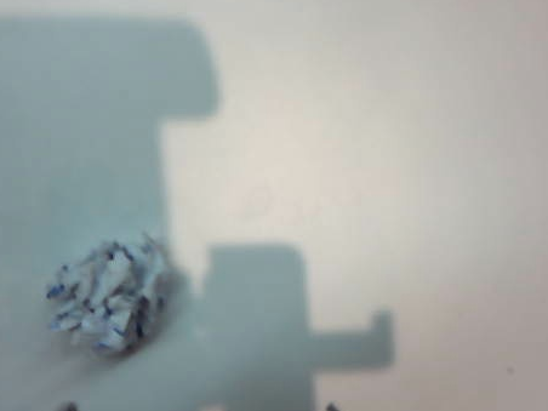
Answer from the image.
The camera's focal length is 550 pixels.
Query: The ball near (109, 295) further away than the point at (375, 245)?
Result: nope
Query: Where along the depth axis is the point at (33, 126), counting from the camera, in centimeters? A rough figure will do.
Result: 17 cm
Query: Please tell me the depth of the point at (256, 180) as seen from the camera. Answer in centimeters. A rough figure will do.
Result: 18 cm
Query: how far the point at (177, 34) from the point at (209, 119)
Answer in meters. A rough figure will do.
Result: 0.03 m
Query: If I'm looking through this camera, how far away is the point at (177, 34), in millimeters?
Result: 168 mm
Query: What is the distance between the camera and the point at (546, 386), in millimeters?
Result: 197 mm
